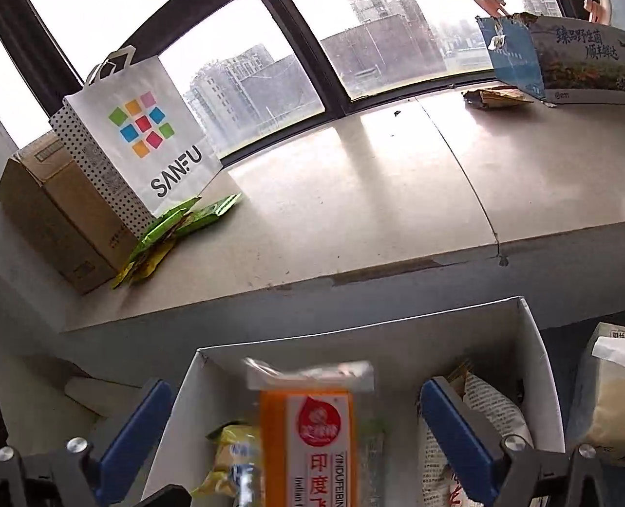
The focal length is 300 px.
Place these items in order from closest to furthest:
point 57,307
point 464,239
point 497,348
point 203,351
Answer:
1. point 497,348
2. point 464,239
3. point 203,351
4. point 57,307

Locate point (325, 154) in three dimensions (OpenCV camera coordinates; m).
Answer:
(0.023, -0.170, 0.497)

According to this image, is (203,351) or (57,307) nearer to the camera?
(203,351)

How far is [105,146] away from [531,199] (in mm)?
694

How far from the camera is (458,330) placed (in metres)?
0.190

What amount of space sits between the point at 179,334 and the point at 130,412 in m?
0.333

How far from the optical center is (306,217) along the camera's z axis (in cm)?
35.3

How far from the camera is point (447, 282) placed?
0.228 meters

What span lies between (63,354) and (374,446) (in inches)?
40.52

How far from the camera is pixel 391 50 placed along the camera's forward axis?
572mm

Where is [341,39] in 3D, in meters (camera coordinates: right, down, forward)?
(0.077, -0.511, 0.573)

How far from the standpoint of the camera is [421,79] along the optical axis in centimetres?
60.2

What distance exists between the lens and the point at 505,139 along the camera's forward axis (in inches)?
11.94

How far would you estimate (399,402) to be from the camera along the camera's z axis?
0.253 m

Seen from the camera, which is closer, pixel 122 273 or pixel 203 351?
pixel 203 351

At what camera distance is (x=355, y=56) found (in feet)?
1.962

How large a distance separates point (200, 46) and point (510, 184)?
30.37 inches

